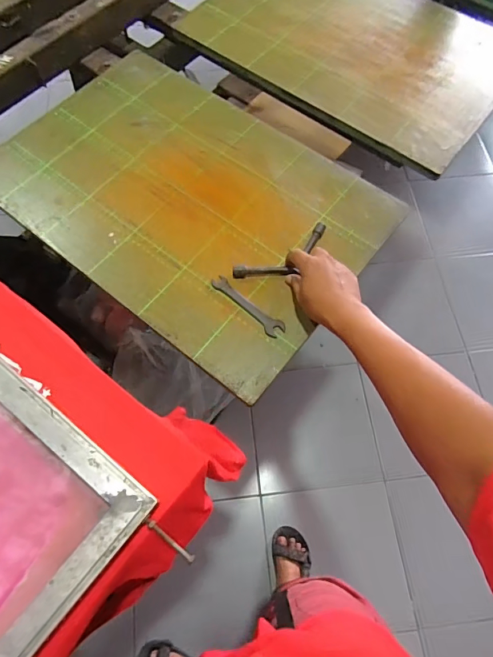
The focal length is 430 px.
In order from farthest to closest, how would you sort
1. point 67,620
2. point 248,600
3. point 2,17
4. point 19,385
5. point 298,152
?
1. point 248,600
2. point 2,17
3. point 298,152
4. point 19,385
5. point 67,620

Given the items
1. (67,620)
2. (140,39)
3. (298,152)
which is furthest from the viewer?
(140,39)

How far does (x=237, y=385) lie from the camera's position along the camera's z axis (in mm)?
545

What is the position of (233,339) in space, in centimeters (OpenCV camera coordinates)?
(-1.8, 1.4, 57.6)

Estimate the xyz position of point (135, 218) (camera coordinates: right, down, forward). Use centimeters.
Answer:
(-16.8, -16.7, 64.6)

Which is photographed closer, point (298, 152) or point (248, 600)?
point (298, 152)

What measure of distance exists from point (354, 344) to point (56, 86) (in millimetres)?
715

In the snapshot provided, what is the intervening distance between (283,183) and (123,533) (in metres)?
0.531

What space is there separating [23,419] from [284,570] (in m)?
1.030

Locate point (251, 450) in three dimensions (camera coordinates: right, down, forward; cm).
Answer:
(1.8, 40.9, 142.5)

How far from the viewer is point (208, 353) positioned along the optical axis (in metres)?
0.565

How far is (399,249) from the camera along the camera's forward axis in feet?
5.261

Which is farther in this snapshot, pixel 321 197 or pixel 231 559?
pixel 231 559

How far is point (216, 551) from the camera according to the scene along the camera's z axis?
1.307 meters

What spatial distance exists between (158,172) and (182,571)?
114.6 centimetres

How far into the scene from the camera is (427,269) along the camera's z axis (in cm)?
148.4

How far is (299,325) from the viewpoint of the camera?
580 mm

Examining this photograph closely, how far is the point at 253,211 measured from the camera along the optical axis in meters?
0.650

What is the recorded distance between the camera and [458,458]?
33.2 centimetres

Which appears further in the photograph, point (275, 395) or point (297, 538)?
point (275, 395)

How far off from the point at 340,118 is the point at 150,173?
353 millimetres

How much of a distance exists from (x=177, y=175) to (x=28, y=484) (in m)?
0.483

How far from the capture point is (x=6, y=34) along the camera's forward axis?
0.796 meters
